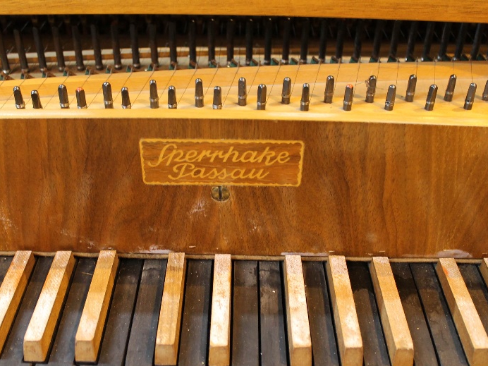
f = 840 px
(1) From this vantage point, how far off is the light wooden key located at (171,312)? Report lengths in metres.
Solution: 0.478
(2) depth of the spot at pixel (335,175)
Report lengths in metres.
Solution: 0.484
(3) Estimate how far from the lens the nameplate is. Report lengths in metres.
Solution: 0.481
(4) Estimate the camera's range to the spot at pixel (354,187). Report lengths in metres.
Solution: 0.487
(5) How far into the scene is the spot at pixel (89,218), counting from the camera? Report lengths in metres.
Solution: 0.506
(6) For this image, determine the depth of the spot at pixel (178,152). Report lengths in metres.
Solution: 0.478
